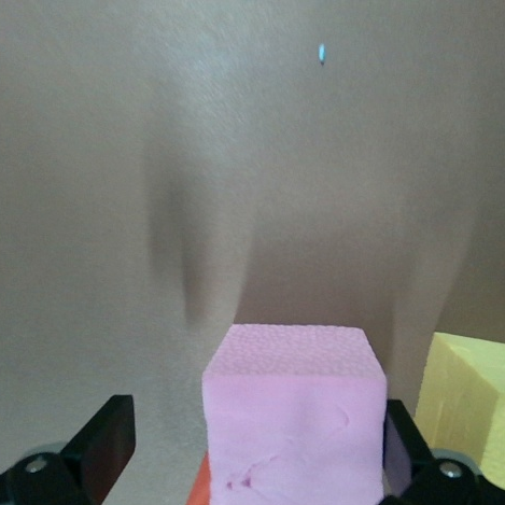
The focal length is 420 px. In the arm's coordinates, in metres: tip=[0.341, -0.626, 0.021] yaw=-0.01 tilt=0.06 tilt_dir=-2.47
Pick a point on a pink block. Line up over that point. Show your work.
Pink block: pixel (294, 395)
Spot straight below the gripper: (258, 420)
Gap right in the image ≈ 0.016 m
Gap up in the image ≈ 0.023 m
Image right, in the arm's axes = (cos(yaw), sin(yaw)) = (cos(-0.01), sin(-0.01)) = (1.000, -0.010)
Image up, in the arm's axes = (-sin(yaw), cos(yaw)) = (0.010, 1.000)
Move = gap right × image right + gap up × image up = 0.016 × (1.000, -0.010) + 0.023 × (0.010, 1.000) = (0.016, 0.023) m
Goal = tip + move = (0.341, -0.626) + (0.016, 0.023) = (0.357, -0.603) m
Distance to move = √(0.016² + 0.023²) = 0.028 m
Lined up already (within 0.02 m)? 0.028 ≥ 0.02, so no
